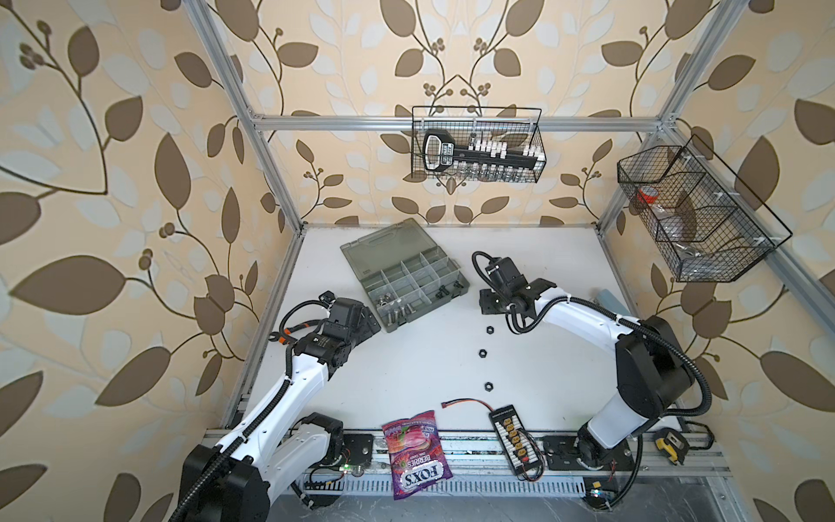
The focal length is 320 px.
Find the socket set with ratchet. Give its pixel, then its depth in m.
(478, 158), 0.852 m
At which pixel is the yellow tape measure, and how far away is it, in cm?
(664, 440), 74.6 cm
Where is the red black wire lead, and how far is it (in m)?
(444, 404), 0.822 m
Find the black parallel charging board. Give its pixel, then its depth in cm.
(510, 433), 76.5 cm
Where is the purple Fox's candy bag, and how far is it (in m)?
(420, 461), 0.718 m
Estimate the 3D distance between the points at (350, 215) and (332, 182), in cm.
16.0
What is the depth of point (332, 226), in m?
1.24
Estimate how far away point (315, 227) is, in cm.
123.6
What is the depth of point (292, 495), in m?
0.70
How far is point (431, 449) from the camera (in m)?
0.74
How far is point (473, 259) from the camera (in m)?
0.74
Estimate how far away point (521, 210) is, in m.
1.21
